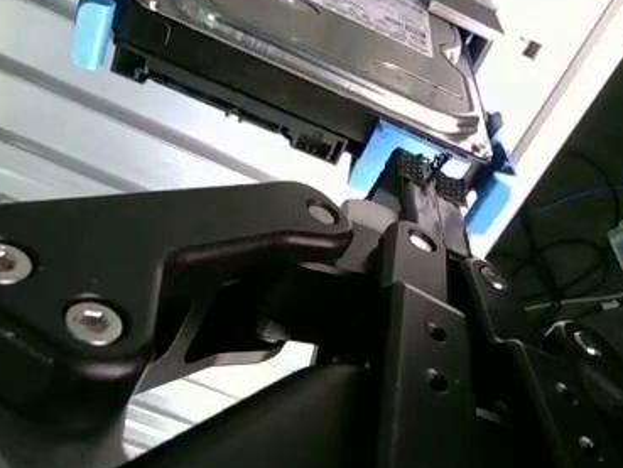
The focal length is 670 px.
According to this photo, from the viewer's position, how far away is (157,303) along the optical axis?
0.266 feet

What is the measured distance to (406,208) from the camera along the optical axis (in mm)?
142

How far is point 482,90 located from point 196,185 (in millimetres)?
157

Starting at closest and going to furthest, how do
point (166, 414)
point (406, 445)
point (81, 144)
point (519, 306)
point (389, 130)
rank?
point (406, 445)
point (519, 306)
point (389, 130)
point (81, 144)
point (166, 414)

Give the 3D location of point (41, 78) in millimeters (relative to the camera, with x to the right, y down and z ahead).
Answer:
(-132, -76, 342)

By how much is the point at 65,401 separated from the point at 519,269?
131.5 cm

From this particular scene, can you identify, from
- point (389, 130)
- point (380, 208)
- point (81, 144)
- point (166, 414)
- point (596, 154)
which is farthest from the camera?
point (596, 154)

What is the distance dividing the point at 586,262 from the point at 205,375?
103.6 centimetres

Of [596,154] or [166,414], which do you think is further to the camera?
[596,154]

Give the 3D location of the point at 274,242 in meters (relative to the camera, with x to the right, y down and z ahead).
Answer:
(-0.006, 0.001, 0.105)

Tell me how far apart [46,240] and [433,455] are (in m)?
0.05

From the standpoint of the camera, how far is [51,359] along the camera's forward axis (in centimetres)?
6.8

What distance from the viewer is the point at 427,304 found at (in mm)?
99

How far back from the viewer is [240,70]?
0.17 meters

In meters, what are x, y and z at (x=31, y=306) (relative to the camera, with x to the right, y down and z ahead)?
(-0.029, 0.008, 0.072)

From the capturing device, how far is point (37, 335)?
0.07 m

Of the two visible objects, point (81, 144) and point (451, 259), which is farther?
point (81, 144)

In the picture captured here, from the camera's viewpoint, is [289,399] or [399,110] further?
[399,110]

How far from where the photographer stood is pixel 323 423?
0.08 metres

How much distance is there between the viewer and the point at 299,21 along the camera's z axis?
183 mm

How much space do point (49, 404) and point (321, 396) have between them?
0.03 meters

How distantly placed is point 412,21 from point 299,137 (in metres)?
0.09

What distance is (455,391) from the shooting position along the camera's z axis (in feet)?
0.27
